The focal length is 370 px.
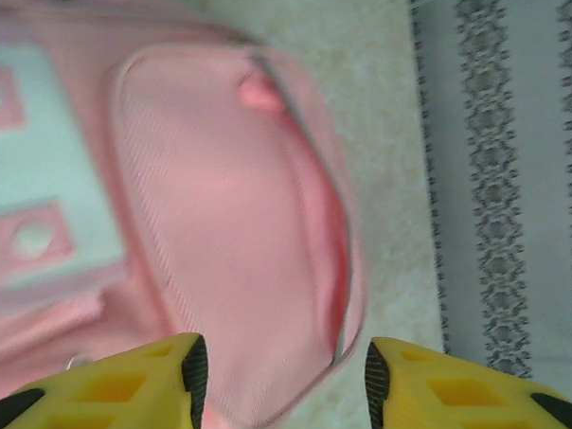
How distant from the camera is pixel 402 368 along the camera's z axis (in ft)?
0.24

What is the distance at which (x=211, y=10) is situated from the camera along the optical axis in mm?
353

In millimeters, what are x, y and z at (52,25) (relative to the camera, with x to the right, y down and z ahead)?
(-109, -89, 173)

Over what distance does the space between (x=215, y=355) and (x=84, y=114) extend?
0.14 meters

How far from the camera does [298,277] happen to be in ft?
0.79

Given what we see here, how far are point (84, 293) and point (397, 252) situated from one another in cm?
45.5

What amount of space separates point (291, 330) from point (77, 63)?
0.619 feet

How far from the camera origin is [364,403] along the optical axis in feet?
1.61

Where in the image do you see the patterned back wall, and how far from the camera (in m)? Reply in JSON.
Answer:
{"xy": [517, 176], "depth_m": 0.572}

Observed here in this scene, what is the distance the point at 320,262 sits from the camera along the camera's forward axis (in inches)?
9.83

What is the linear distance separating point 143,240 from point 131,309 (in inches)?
1.33

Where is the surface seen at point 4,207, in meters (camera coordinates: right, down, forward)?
(-0.115, -0.003, 0.150)

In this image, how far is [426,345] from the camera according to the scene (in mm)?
594

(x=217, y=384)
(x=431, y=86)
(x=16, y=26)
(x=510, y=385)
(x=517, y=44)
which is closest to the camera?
(x=510, y=385)

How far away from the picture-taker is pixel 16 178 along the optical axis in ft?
0.51

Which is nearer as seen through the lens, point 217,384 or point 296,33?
point 217,384

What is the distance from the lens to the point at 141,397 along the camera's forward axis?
0.06 meters

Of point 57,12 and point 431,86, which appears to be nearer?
point 57,12
